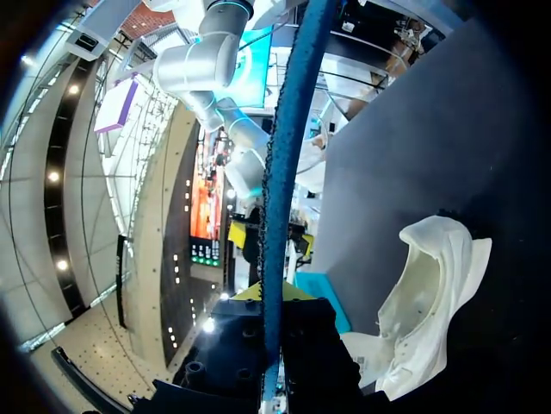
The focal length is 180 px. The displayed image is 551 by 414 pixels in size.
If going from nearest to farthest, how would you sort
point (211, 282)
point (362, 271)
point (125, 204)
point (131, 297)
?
1. point (362, 271)
2. point (131, 297)
3. point (125, 204)
4. point (211, 282)

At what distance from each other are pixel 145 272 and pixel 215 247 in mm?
2863

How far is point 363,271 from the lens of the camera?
1.368ft

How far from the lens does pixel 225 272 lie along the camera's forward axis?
673.8 centimetres

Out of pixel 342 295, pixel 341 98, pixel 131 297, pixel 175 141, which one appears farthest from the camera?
pixel 175 141

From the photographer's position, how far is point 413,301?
0.168 meters

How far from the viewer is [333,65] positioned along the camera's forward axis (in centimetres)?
136.6

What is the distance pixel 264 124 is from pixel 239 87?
14.545 ft

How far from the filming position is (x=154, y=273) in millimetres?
4570

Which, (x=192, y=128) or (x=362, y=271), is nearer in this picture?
(x=362, y=271)

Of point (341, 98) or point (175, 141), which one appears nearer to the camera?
point (341, 98)

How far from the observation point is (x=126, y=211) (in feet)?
14.926

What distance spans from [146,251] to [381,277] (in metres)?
6.122

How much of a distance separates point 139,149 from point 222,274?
5.499 m

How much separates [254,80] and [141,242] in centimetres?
570.4

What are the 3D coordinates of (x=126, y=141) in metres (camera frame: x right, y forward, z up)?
(-4.543, 3.958, 2.169)

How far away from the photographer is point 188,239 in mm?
6374

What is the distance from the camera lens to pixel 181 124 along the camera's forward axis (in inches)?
208.59

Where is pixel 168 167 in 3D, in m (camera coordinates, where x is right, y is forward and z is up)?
(-3.528, 5.250, 1.451)

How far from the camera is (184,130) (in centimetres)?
536.0

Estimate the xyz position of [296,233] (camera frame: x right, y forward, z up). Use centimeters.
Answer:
(4.2, 32.9, -4.0)

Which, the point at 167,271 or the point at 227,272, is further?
the point at 227,272

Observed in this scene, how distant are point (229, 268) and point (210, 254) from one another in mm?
948
